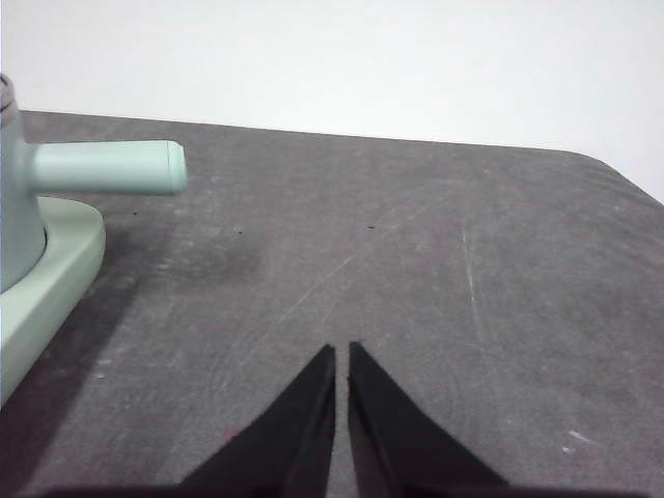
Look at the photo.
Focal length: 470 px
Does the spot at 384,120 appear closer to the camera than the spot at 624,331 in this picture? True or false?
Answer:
False.
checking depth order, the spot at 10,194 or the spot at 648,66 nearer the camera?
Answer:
The spot at 10,194.
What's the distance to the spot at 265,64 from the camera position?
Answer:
66.4 cm.
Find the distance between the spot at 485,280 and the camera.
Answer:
39.9 cm.
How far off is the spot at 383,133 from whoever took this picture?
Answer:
71.4 cm.
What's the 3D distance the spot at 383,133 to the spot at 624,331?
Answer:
45.5 cm.
